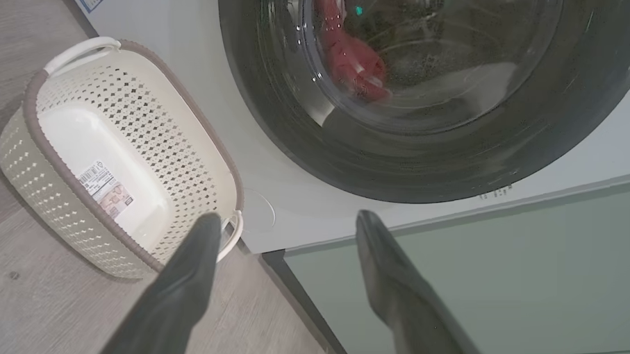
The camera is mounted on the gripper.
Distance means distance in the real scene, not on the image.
| measured distance pixel (519, 107) to pixel (456, 226) | 0.237 m |
| pixel (64, 81)-pixel (107, 210) closer to camera | Pixel (64, 81) |
| d_depth(pixel (456, 226), pixel (519, 107)) | 0.155 m |
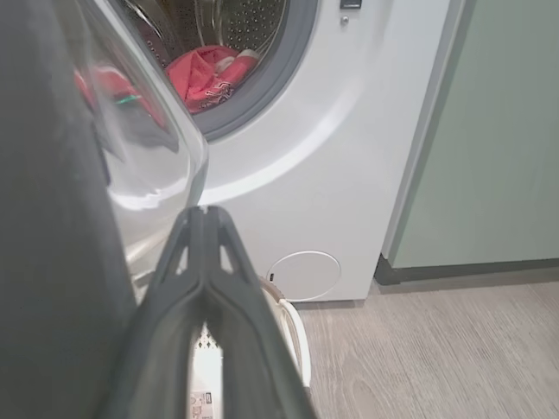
| measured distance pixel (446, 34) to pixel (416, 415) | 0.503 m |
| pixel (416, 415)-pixel (403, 287) closer to camera | Pixel (416, 415) |
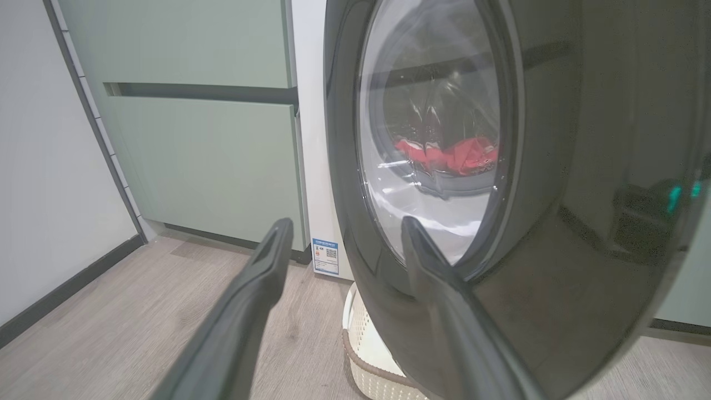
| measured distance pixel (212, 101) to pixel (226, 270) | 0.494 m |
| pixel (193, 319)-pixel (174, 61) closer to camera | Pixel (174, 61) |
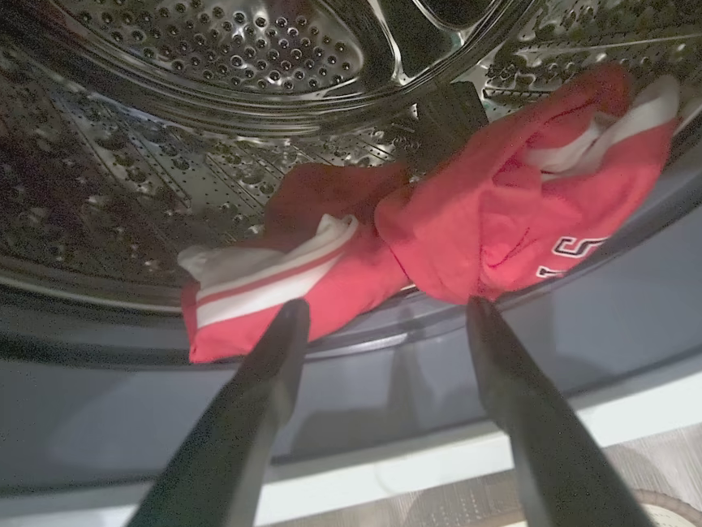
| measured distance pixel (342, 385) to pixel (325, 465) | 0.039 m |
